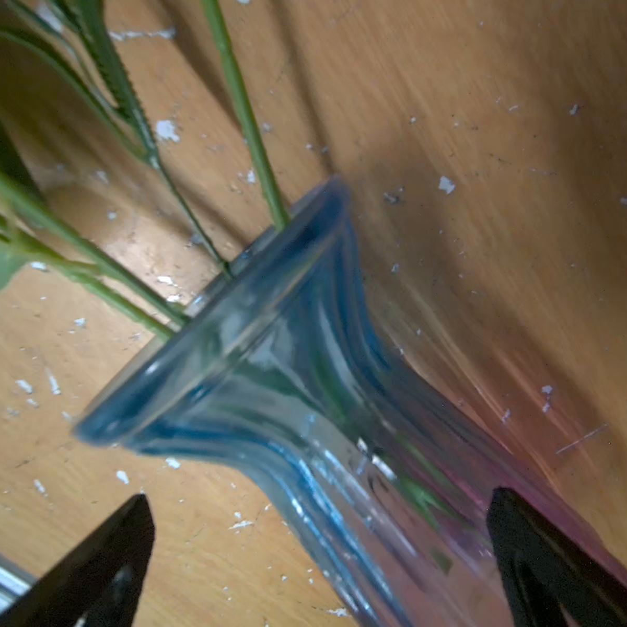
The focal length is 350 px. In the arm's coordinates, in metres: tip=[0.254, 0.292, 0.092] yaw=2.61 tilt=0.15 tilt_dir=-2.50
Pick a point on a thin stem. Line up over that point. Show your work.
Thin stem: pixel (219, 29)
Going straight down, the gripper lands at: (304, 363)
Error right in the image ≈ -0.031 m
Error up in the image ≈ 0.129 m
Image right, in the arm's axes = (cos(yaw), sin(yaw)) = (cos(2.61), sin(2.61)) = (-0.862, 0.507)
Image up, in the arm's axes = (-sin(yaw), cos(yaw)) = (-0.507, -0.862)
Move = error right × image right + error up × image up = -0.031 × (-0.862, 0.507) + 0.129 × (-0.507, -0.862) = (-0.039, -0.127) m
New position = tip + move = (0.254, 0.292) + (-0.039, -0.127) = (0.215, 0.165) m
Distance to move = √((-0.039)² + (-0.127)²) = 0.133 m
Lined up to begin with (within 0.02 m)? 0.133 ≥ 0.02, so no
